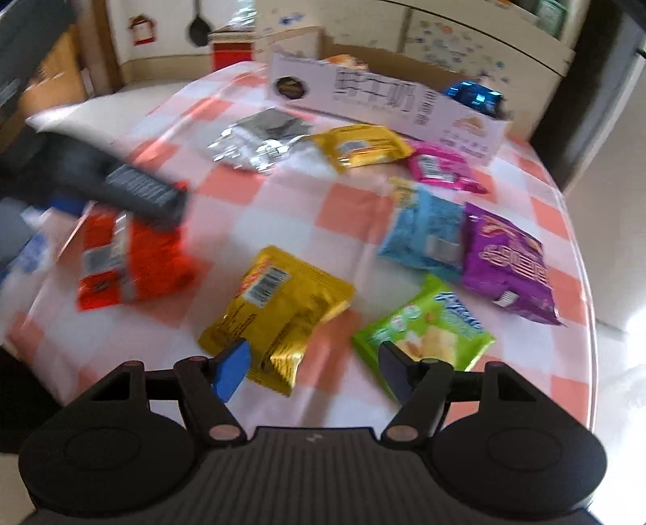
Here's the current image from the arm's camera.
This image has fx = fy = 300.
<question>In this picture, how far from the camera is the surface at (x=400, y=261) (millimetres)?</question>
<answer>Looking through the camera, the surface at (x=400, y=261) is about 200 mm away.</answer>
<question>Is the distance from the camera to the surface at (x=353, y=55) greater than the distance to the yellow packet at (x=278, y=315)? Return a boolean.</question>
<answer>True</answer>
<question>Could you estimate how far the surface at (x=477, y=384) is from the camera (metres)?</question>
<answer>The surface at (x=477, y=384) appears at a camera distance of 0.078 m.</answer>
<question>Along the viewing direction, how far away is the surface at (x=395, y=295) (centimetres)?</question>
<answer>The surface at (x=395, y=295) sits 19.8 cm from the camera.</answer>
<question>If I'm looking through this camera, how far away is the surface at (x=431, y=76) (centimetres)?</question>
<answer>The camera is separated from the surface at (x=431, y=76) by 37.3 cm.</answer>
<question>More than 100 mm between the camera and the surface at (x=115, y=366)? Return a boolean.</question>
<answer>True</answer>
